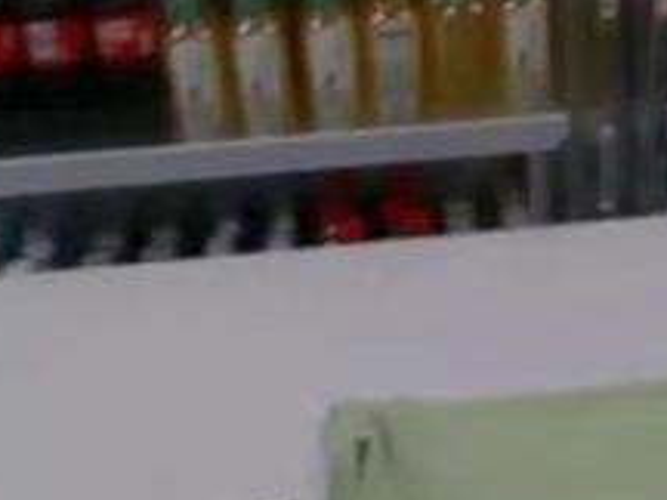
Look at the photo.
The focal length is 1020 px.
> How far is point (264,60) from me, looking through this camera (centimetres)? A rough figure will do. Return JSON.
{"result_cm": 112}
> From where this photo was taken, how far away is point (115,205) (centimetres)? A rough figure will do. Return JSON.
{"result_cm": 139}
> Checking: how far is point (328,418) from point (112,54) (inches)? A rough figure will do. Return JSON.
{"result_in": 30}
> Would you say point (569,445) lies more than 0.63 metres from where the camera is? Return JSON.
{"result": false}
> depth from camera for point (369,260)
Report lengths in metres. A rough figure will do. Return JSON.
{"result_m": 0.59}
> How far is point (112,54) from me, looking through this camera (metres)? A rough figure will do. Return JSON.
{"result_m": 1.11}
